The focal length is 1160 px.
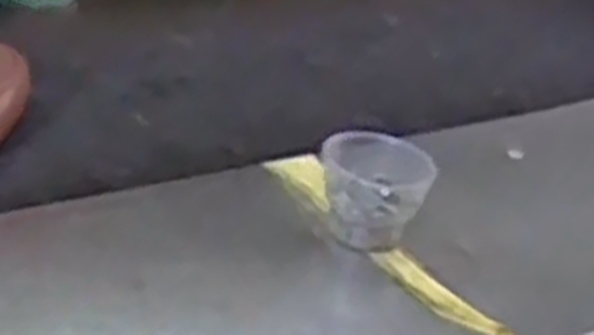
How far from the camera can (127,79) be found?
90.5 cm

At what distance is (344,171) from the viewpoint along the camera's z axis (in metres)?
0.667

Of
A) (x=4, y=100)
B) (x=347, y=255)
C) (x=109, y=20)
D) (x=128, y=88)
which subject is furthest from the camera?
(x=109, y=20)

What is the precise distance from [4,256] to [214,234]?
120 mm

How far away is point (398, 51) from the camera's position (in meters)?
1.061

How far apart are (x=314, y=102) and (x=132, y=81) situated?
15.4 centimetres

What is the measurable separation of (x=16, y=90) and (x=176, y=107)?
131mm

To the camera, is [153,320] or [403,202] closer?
[153,320]

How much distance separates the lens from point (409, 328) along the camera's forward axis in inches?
24.12

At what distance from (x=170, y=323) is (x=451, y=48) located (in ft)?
1.854

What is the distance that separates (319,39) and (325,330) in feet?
1.561

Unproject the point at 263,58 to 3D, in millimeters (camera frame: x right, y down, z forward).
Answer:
(-29, -93, 997)

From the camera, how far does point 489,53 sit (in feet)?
3.531

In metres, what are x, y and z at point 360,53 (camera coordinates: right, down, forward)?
(0.057, -0.102, 1.051)

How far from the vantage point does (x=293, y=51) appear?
3.322 feet

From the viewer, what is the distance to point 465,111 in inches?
38.45

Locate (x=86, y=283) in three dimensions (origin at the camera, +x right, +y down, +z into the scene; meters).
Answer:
(-0.110, 0.060, 0.603)

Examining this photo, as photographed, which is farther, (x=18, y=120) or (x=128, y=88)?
(x=128, y=88)

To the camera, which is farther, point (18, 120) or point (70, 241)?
point (18, 120)

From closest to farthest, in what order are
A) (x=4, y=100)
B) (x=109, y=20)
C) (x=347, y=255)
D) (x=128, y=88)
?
(x=347, y=255)
(x=4, y=100)
(x=128, y=88)
(x=109, y=20)

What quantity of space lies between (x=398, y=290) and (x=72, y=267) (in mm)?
177

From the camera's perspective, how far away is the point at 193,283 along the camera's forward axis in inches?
24.35

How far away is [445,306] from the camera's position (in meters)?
0.628
